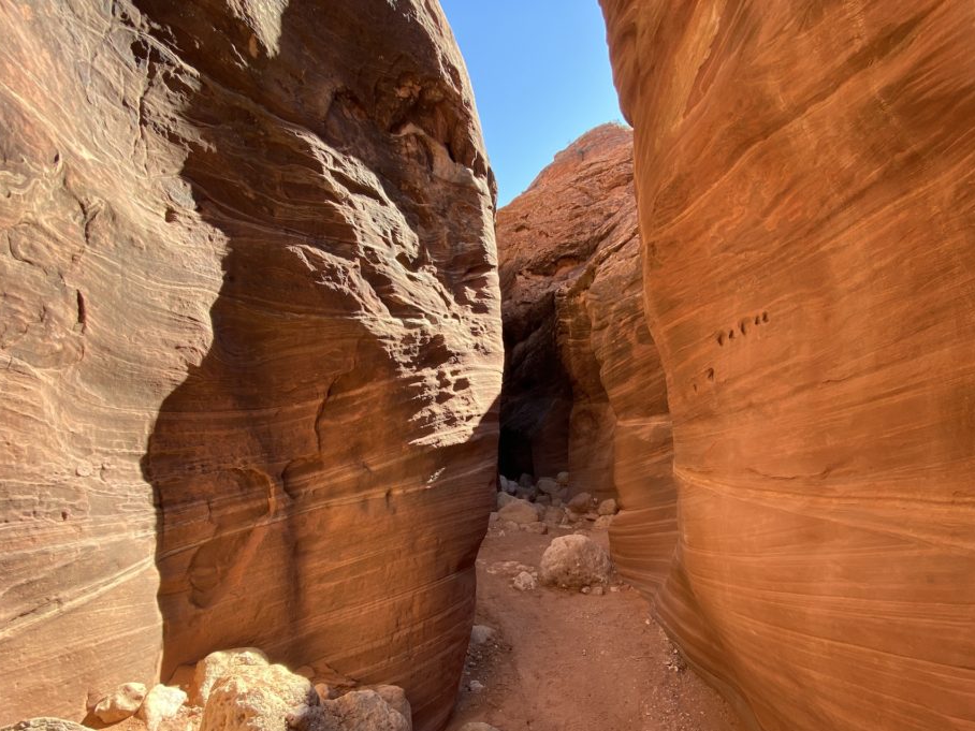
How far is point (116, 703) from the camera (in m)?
2.902
